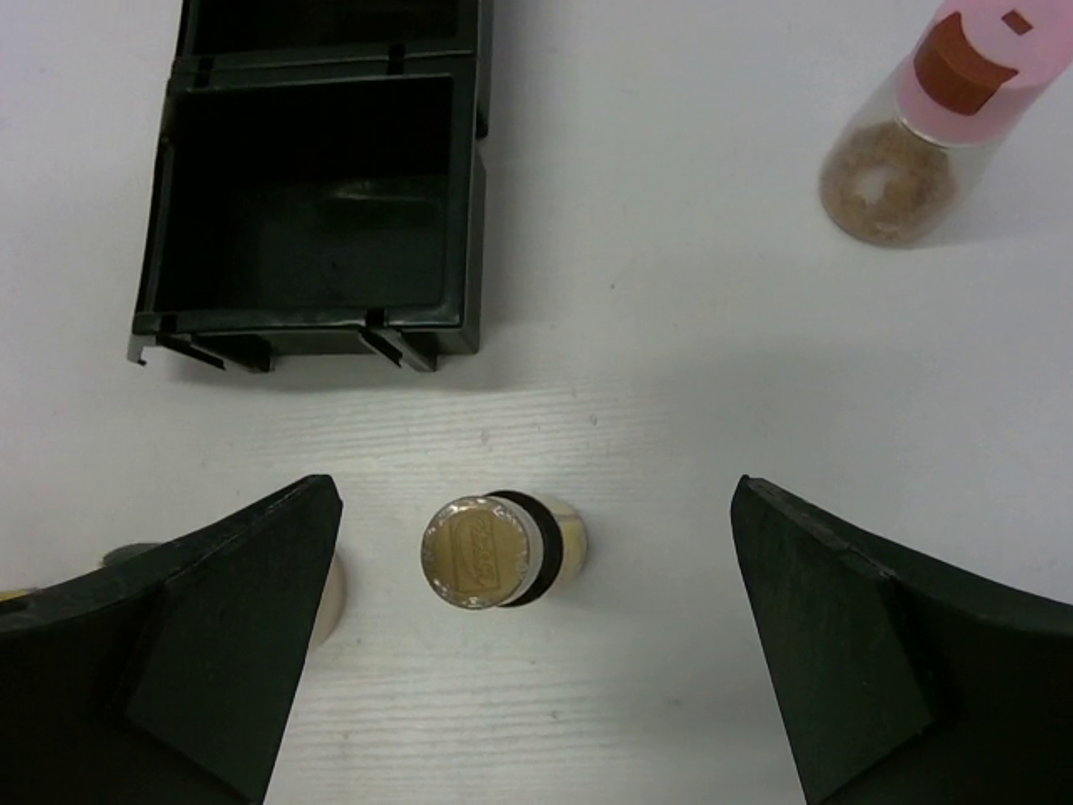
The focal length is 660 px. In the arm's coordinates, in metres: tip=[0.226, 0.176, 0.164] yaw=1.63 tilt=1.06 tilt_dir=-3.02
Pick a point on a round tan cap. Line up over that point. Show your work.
Round tan cap: pixel (490, 552)
Where the gripper would land: (573, 511)
Gap right in the image ≈ -0.012 m
Gap up in the image ≈ -0.014 m
Image right, in the arm's axes = (cos(yaw), sin(yaw)) = (cos(1.63), sin(1.63)) = (-0.059, 0.998)
Image up, in the arm's axes = (-sin(yaw), cos(yaw)) = (-0.998, -0.059)
Move = gap right * image right + gap up * image up = -0.012 * (-0.059, 0.998) + (-0.014) * (-0.998, -0.059) = (0.015, -0.011) m
Target = tip + move = (0.226, 0.176) + (0.015, -0.011) = (0.241, 0.165) m
Length of the move = sqrt(0.015^2 + (-0.011)^2) = 0.019 m
Lined up already (within 0.02 m)? 0.019 < 0.02, so yes
